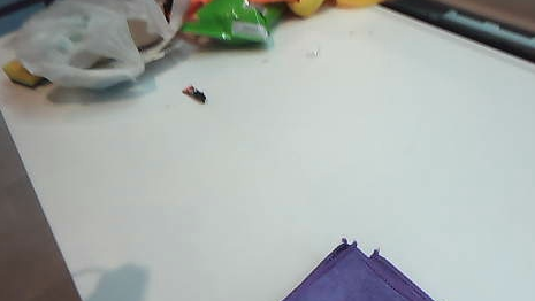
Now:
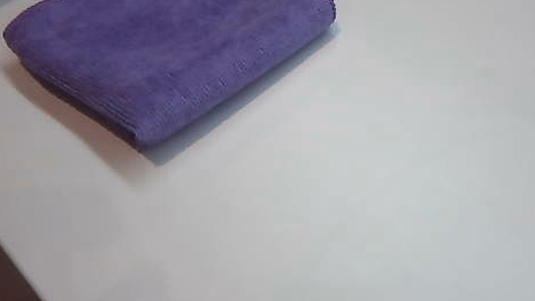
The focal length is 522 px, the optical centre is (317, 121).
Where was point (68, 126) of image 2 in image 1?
out of view
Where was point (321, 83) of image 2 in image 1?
out of view
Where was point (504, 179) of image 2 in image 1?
out of view
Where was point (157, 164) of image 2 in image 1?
out of view
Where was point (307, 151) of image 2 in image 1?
out of view
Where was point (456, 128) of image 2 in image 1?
out of view
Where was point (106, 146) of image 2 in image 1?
out of view
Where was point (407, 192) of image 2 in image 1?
out of view
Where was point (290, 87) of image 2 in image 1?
out of view
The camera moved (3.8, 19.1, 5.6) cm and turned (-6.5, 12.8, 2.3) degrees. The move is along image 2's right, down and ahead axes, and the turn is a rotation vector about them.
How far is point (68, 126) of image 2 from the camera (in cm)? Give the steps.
Match in image 1: out of view, so can't triangulate
Depth by eye ≈ 29.0 cm
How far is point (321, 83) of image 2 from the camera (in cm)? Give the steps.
Match in image 1: out of view, so can't triangulate
Depth by eye ≈ 30.5 cm
